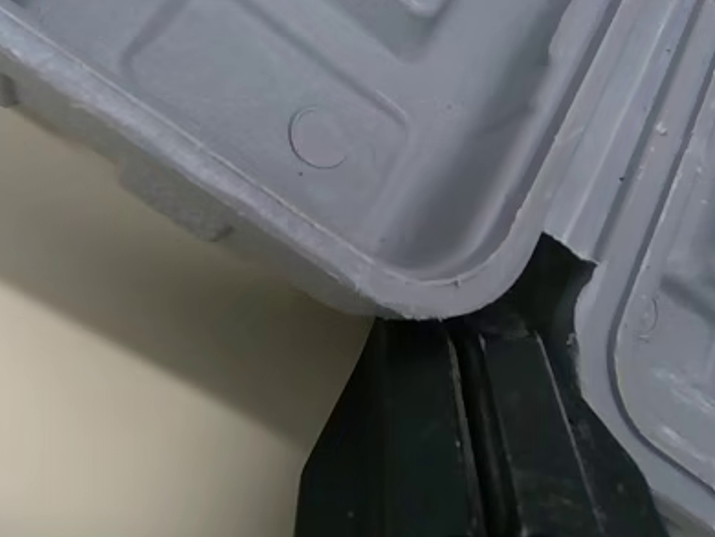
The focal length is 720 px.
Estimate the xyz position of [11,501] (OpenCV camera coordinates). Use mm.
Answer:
(-39, 26, 84)

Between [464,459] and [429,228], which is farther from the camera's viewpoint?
[429,228]

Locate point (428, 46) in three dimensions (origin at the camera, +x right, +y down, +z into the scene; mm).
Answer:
(10, -30, 98)

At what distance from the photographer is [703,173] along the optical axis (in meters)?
0.10

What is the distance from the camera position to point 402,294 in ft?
0.23

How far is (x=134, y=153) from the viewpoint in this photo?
0.07 meters

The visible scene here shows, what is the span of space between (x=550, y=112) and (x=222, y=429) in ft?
0.18

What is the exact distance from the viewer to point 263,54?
0.290 feet

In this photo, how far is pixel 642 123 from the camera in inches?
3.53

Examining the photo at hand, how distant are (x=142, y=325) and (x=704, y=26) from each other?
0.278 feet

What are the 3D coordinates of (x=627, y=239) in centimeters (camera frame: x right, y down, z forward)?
(3.2, -0.3, 8.5)

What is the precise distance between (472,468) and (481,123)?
49mm

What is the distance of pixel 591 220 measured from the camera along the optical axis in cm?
8.3

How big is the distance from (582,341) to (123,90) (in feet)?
0.17

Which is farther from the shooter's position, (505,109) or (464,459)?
(505,109)

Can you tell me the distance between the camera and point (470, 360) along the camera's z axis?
0.07 m

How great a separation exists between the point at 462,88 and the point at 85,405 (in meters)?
0.06

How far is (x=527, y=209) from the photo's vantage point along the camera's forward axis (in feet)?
0.25

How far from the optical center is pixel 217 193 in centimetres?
6.5

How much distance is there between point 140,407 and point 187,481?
0.01 metres
